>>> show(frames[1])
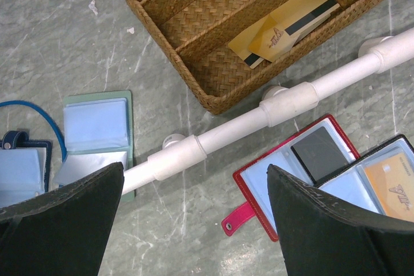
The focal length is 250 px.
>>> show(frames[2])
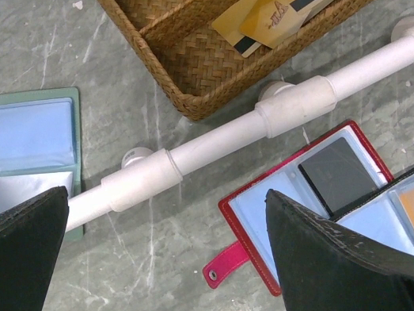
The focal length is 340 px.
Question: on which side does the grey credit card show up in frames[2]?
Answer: Right.

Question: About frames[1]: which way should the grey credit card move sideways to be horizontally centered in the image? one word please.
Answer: Left.

